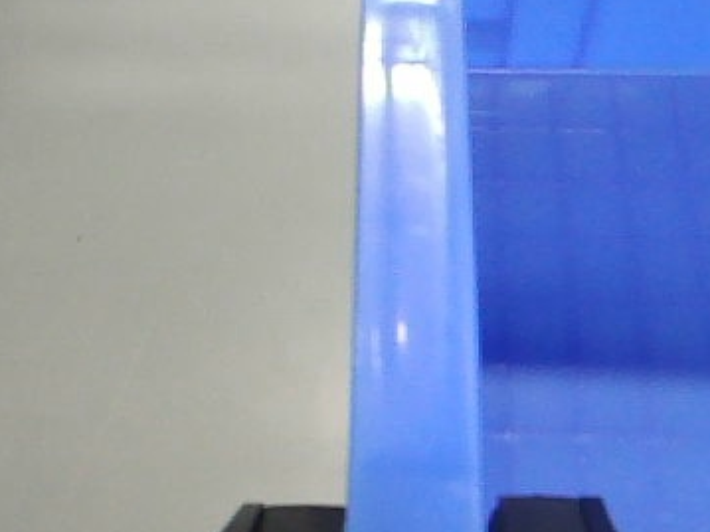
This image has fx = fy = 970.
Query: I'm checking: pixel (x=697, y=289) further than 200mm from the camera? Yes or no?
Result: yes
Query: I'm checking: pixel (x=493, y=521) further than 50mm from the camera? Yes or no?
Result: yes
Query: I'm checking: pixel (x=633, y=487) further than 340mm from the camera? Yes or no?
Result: no
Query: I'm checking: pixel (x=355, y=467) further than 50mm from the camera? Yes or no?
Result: yes
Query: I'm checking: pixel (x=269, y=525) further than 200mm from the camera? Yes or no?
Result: no
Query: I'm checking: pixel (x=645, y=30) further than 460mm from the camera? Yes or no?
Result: no
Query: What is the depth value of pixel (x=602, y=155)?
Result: 319mm
